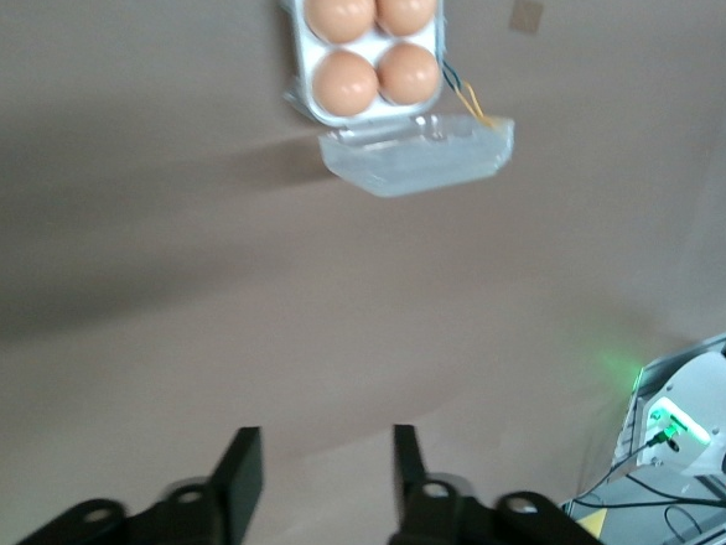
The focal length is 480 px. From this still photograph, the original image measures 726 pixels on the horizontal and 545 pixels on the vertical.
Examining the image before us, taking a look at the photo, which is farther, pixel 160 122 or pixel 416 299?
pixel 416 299

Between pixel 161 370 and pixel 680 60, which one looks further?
pixel 680 60

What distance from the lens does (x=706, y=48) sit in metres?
0.471

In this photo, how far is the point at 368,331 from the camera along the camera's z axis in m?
0.474

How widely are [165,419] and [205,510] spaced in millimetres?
358

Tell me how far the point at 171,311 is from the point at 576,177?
405mm

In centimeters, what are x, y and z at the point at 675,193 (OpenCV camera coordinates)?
(36.2, -9.1, 55.4)

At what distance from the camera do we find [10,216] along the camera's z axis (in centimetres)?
31.0

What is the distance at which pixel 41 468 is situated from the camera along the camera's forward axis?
404 millimetres

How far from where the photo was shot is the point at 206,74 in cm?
31.7

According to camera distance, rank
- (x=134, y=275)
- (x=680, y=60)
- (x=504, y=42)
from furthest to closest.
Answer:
(x=680, y=60) > (x=504, y=42) > (x=134, y=275)

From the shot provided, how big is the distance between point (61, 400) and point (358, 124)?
0.321 m

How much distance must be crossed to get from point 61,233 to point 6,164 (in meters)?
0.054

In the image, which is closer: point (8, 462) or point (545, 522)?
point (545, 522)

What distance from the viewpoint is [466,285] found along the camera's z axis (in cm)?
49.6

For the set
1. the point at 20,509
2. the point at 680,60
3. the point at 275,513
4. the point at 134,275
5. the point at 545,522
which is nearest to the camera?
the point at 545,522

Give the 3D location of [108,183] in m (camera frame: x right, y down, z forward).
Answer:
(-0.174, -0.061, 0.324)

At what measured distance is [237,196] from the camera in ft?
1.190

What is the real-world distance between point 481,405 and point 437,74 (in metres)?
0.418

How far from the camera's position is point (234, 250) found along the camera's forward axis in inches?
15.04

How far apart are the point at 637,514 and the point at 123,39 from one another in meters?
1.126

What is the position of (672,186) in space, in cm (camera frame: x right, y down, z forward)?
(35.2, -9.8, 54.6)

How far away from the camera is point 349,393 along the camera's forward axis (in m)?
0.502
